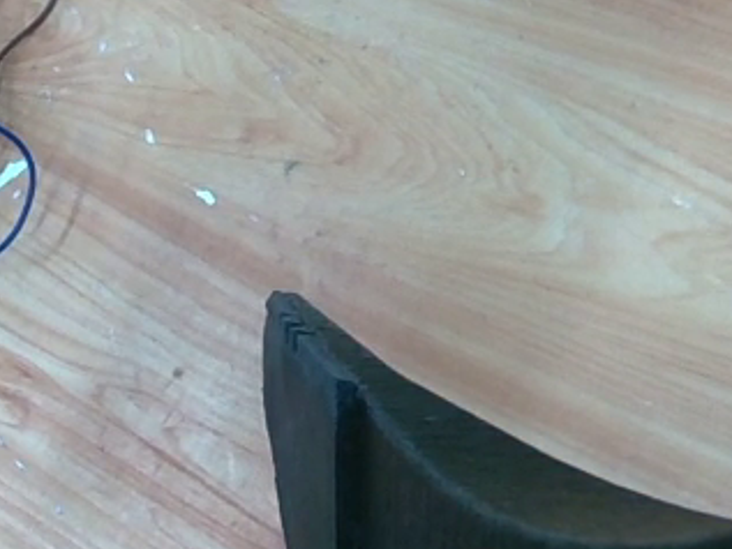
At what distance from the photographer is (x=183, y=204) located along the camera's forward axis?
28.4 cm

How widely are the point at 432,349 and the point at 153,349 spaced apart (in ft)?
0.248

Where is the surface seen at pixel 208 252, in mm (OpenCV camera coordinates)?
(-45, -6, 280)

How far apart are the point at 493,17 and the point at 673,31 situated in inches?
1.73

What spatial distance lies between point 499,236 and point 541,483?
0.187 metres

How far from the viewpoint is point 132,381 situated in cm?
27.7

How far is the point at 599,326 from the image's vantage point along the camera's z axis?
265mm

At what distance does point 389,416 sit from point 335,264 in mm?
176

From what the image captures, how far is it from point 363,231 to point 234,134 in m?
0.047

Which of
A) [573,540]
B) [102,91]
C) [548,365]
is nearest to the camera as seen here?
[573,540]

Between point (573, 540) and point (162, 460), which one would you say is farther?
point (162, 460)

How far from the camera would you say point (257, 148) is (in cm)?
28.4

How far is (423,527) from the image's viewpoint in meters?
0.077

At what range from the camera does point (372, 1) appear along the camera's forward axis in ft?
0.942

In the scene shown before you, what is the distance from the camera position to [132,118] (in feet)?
0.954

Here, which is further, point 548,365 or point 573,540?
point 548,365

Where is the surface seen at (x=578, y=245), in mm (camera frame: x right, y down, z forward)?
(50, -8, 269)

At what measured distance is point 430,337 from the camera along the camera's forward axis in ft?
0.882

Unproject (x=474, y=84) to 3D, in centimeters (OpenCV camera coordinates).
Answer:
(2.8, -5.2, 27.9)

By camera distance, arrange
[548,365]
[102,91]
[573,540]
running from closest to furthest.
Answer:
[573,540] → [548,365] → [102,91]

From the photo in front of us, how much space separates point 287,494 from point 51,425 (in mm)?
170

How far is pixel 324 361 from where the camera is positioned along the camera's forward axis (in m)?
0.115
